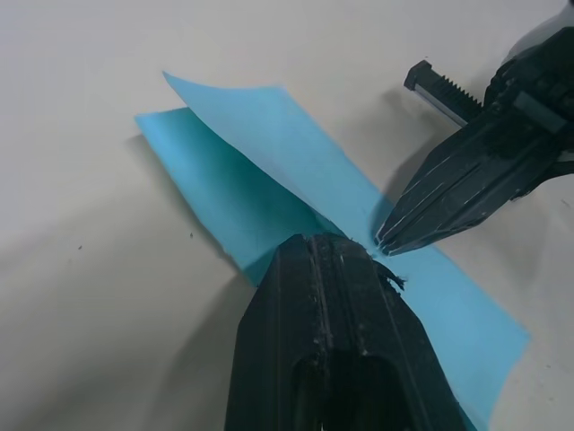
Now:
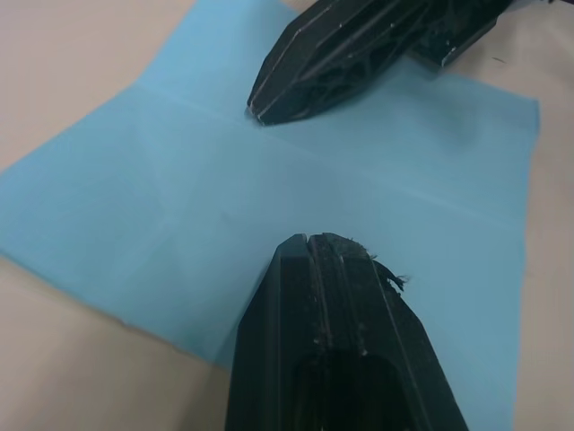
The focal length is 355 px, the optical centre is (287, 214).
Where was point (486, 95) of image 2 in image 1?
[534, 221]
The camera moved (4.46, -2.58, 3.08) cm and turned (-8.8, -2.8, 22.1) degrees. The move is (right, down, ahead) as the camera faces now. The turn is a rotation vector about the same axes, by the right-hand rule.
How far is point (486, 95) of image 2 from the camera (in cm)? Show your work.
Match in image 1: (534, 221)
Lens distortion: small
Corrected for the turn = (534, 221) rotated by (8.8, 2.8, -22.1) degrees = (541, 63)
Disparity in x = 541 - 486 = 55 px
Pixels from centre = 541 - 287 = 254 px
Depth = (focal length * move right - pixels from centre * move ahead) / disparity = (355 * 4.46 - 254 * 3.08) / 55 = (1583.3 - 782.32) / 55 = 800.98 / 55 = 14.6 cm
